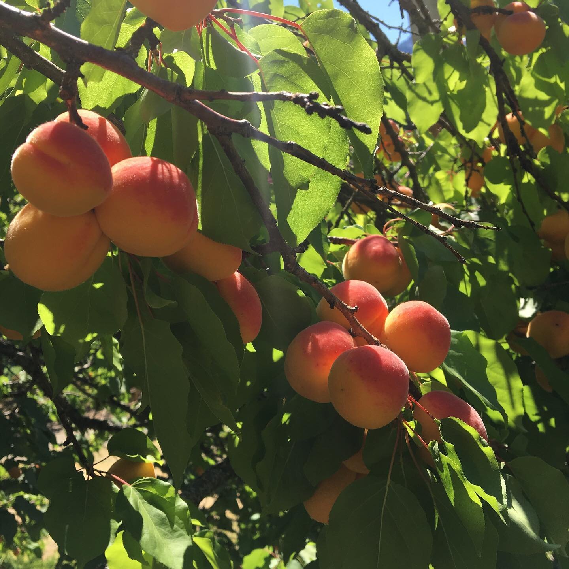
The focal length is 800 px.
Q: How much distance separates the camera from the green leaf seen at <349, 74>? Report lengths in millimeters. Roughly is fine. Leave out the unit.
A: 402
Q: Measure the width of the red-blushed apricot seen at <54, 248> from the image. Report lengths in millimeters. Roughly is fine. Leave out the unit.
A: 43
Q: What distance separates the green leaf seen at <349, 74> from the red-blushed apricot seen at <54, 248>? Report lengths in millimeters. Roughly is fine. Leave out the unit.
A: 172
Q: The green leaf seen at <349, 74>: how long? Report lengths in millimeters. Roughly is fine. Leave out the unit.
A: 84
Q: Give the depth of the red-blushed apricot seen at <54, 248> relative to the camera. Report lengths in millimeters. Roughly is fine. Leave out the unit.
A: 327
